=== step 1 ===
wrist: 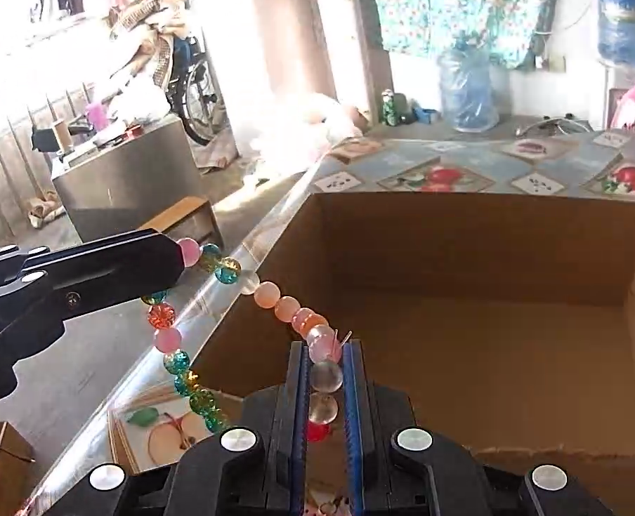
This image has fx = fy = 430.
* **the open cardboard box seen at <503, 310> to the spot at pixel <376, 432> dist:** 11.1 in
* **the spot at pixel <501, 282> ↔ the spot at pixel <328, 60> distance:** 78.4 in
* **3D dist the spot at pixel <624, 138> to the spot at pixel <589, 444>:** 20.7 in
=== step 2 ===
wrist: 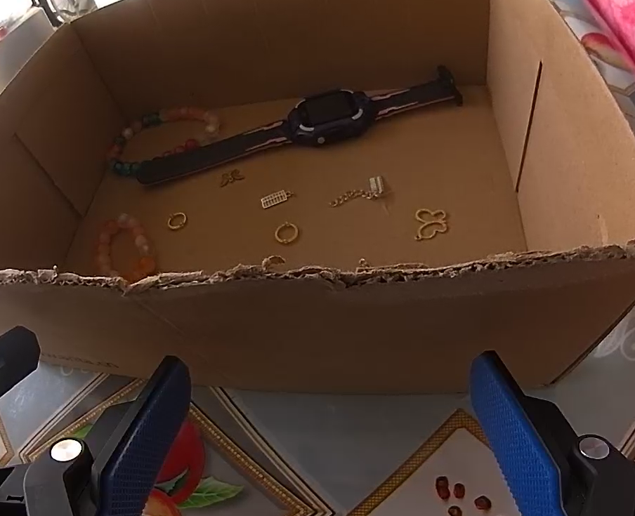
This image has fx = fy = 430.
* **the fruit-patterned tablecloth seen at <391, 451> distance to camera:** 6.4 in
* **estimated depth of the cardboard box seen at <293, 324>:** 4.3 in
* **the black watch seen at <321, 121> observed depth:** 10.0 in
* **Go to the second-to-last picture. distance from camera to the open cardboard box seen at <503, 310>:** 12.9 in
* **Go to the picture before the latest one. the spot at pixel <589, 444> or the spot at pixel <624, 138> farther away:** the spot at pixel <624, 138>
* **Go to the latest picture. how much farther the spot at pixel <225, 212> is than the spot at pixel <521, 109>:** 2.4 in
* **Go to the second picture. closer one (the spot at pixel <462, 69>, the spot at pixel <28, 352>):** the spot at pixel <28, 352>
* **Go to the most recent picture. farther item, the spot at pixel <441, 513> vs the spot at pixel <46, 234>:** the spot at pixel <46, 234>
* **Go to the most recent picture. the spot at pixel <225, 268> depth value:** 9.0 in
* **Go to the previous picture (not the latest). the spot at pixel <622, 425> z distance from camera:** 8.5 in
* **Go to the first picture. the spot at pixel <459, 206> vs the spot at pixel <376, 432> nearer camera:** the spot at pixel <376, 432>
